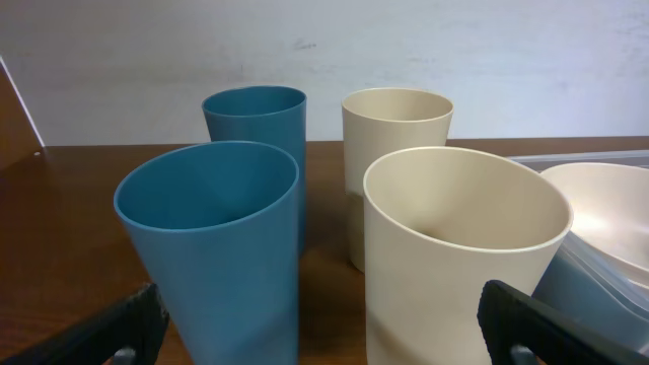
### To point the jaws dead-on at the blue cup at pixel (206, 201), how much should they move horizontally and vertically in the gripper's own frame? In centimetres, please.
Left: 7.5 cm / down: 3.0 cm.

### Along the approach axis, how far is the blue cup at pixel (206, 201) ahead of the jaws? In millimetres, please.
111 mm.

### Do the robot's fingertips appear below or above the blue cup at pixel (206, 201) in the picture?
Below.

